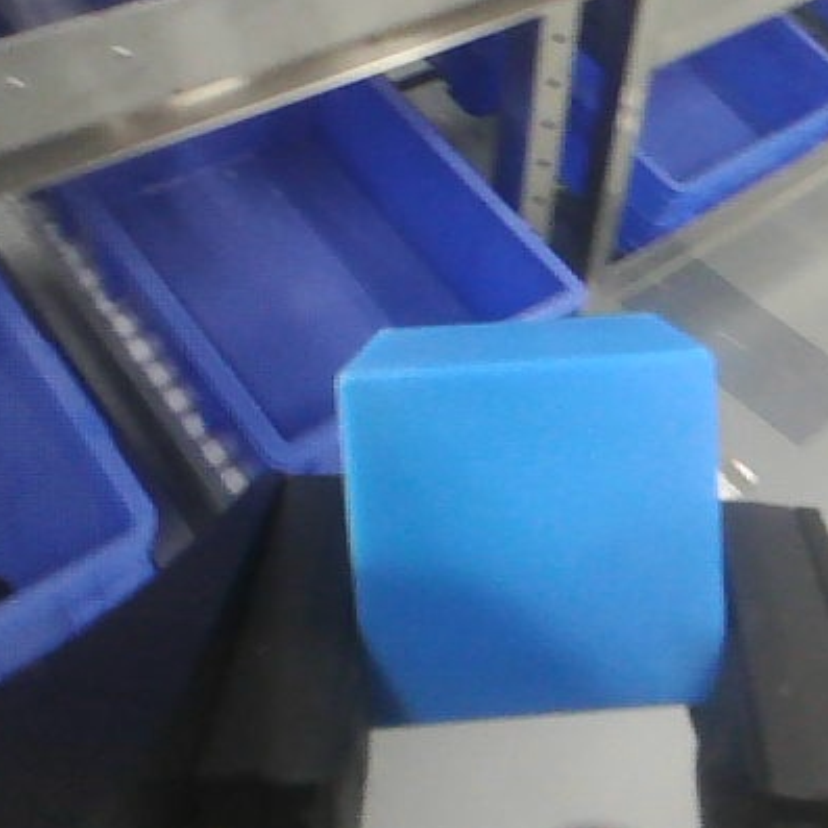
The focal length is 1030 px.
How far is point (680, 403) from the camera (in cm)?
9.8
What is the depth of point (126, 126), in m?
0.595
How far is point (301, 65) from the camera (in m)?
0.659
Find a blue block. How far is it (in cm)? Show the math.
Position in the image: (534, 464)
Endpoints: (523, 326), (547, 711)
Size in pixels = √((547 − 523)² + (711 − 326)²) = 386 px
Real size ≈ 4.0 cm
Depth = focal length × real size ÷ size in pixels = 1030 × 4.0 ÷ 386 = 10.7 cm
